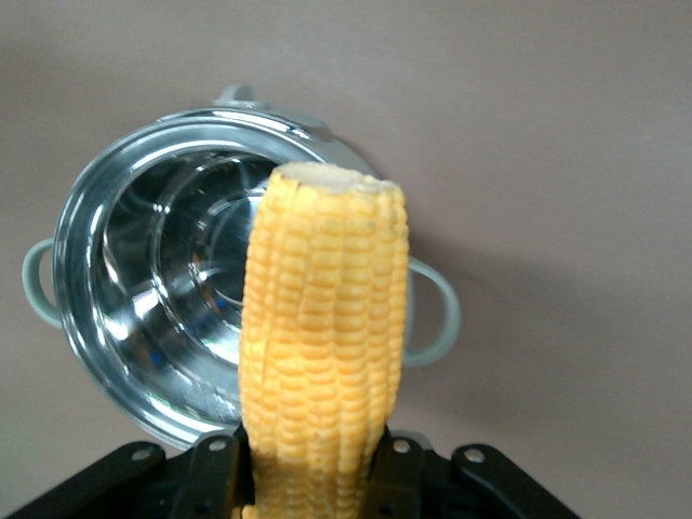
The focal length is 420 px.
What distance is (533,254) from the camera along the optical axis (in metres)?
0.38

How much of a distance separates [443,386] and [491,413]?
0.06 m

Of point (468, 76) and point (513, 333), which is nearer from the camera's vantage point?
point (468, 76)

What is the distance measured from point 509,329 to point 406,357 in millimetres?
103

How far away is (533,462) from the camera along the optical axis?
42.9 centimetres

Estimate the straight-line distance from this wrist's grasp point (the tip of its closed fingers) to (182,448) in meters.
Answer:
0.21

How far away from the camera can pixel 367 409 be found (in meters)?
0.12

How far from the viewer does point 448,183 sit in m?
0.37

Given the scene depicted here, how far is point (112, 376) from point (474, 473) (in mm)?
303

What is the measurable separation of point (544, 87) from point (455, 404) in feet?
1.00

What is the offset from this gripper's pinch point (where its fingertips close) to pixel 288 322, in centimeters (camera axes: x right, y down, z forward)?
(-0.6, -4.3, -5.0)

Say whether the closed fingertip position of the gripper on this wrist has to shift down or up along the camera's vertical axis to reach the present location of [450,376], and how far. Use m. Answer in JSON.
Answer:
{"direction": "down", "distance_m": 0.056}

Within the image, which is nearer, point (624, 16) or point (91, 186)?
point (91, 186)

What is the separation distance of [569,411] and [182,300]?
387 mm

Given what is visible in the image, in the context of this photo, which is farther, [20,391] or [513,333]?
[20,391]

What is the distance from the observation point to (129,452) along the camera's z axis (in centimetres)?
11.3

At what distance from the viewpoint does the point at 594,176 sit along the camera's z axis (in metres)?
0.35

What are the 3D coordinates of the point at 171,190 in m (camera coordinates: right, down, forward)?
(-0.142, -0.056, 0.334)

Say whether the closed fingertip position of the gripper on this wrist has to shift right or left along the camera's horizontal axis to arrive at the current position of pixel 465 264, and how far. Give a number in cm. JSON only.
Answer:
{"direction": "right", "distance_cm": 11.9}

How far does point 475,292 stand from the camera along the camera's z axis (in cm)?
39.3

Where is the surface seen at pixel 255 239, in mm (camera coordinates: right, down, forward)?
(-25, -6, 114)

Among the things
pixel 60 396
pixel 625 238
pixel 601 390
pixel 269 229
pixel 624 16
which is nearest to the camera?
pixel 269 229

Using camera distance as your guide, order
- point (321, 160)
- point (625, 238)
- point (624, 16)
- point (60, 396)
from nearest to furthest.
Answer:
point (321, 160)
point (624, 16)
point (625, 238)
point (60, 396)

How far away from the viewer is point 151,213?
33.6 centimetres

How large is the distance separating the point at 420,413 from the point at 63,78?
1.570 feet

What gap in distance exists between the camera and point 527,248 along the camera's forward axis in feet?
1.24

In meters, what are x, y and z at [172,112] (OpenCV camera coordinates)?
(-0.165, -0.139, 0.389)
